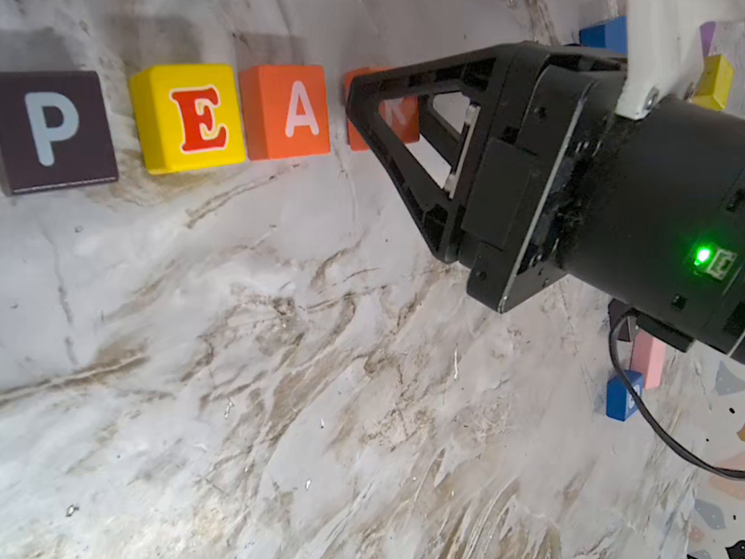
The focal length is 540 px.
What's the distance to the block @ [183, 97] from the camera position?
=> ~16.5 cm
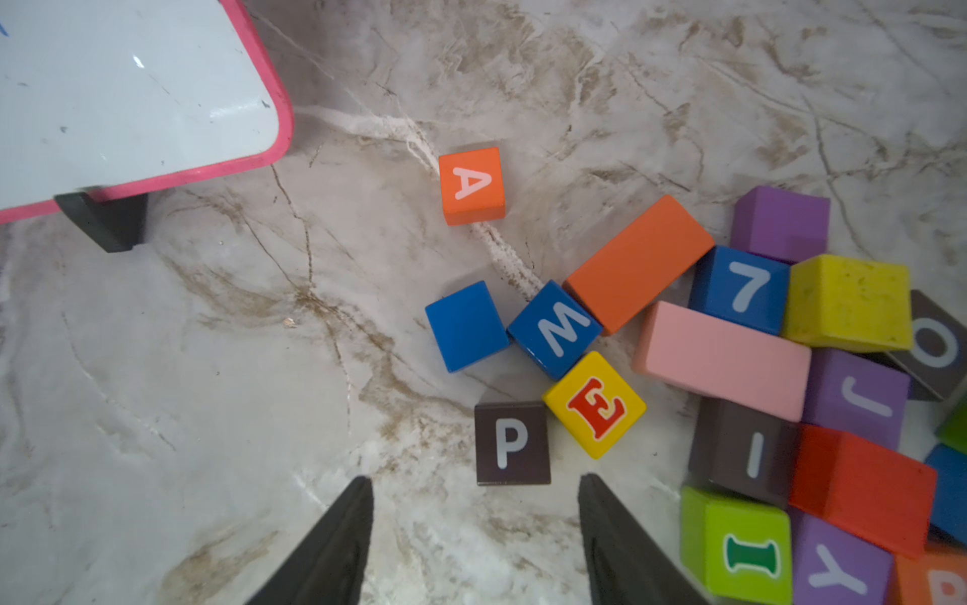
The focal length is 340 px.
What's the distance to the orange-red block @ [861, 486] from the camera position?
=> ~11.3 cm
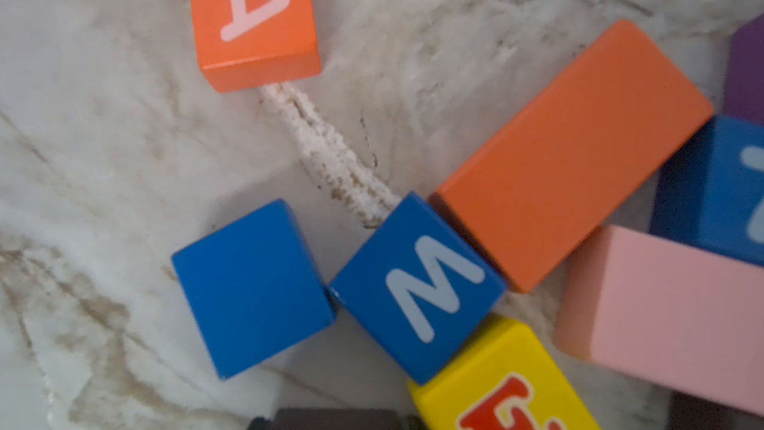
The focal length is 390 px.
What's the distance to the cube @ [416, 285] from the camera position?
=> ~8.9 cm
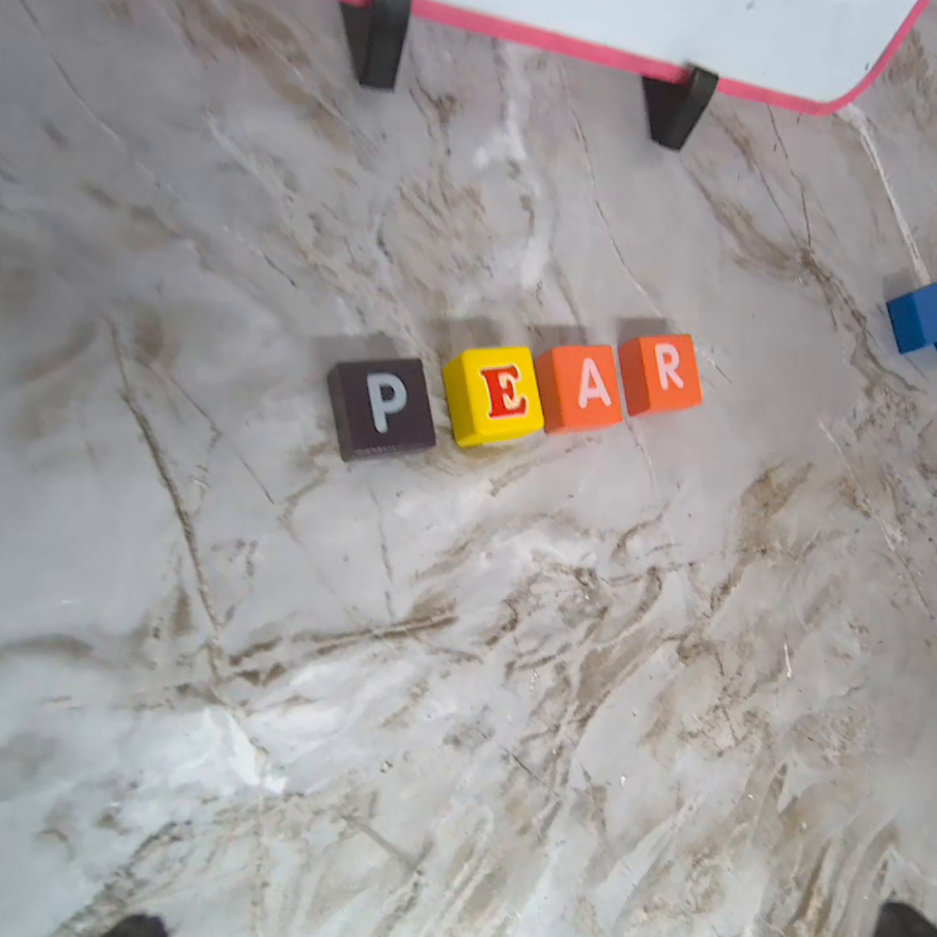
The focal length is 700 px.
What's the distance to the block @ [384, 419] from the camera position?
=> ~23.0 cm
